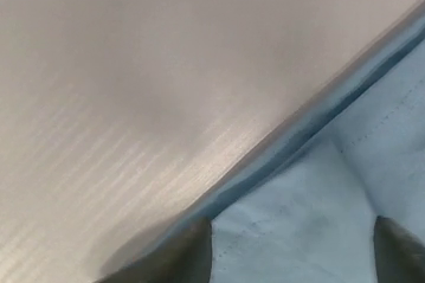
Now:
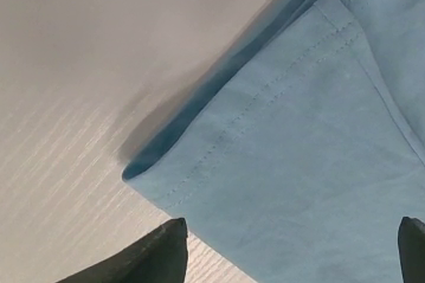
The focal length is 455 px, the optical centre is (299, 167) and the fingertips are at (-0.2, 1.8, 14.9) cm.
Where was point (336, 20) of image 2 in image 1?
[330, 171]
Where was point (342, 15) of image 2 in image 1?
[336, 167]
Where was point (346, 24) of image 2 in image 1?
[340, 174]
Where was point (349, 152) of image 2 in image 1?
out of view
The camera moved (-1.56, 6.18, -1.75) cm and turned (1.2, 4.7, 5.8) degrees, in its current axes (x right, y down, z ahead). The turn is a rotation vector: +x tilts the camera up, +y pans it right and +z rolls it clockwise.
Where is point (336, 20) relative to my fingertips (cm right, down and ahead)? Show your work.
Same point in image 1: (330, 171)
Lens distortion: small
With the camera's turn undone = (330, 171) rotated by (-1.2, -4.7, -5.8) degrees = (293, 179)
Shift in y = 179 - 20 = 159 px
Pixels from centre = 179 - 167 = 12 px
Depth = (focal length * move down - pixels from centre * move ahead) / shift = (455 * 6.18 - 12 * (-1.75)) / 159 = (2811.9 - (-21)) / 159 = 2832.9 / 159 = 17.8 cm
Right of the camera = (x - centre x) * depth / focal length = (336 - 299) * 17.8 / 455 = 1.4 cm
Down from the camera = (y - centre y) * depth / focal length = (20 - 167) * 17.8 / 455 = -5.8 cm
Offset = (right, down, depth) - fingertips = (1.4, -5.8, 17.8) - (-0.2, 1.8, 14.9) = (1.6, -7.6, 2.9) cm
Between the fingers? no
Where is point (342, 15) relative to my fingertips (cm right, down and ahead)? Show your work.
Same point in image 1: (336, 167)
Lens distortion: small
With the camera's turn undone = (336, 167) rotated by (-1.2, -4.7, -5.8) degrees = (299, 175)
Shift in y = 175 - 15 = 160 px
Pixels from centre = 175 - 167 = 8 px
Depth = (focal length * move down - pixels from centre * move ahead) / shift = (455 * 6.18 - 8 * (-1.75)) / 160 = (2811.9 - (-14)) / 160 = 2825.9 / 160 = 17.7 cm
Right of the camera = (x - centre x) * depth / focal length = (342 - 299) * 17.7 / 455 = 1.7 cm
Down from the camera = (y - centre y) * depth / focal length = (15 - 167) * 17.7 / 455 = -5.9 cm
Offset = (right, down, depth) - fingertips = (1.7, -5.9, 17.7) - (-0.2, 1.8, 14.9) = (1.9, -7.7, 2.8) cm
Between the fingers? no
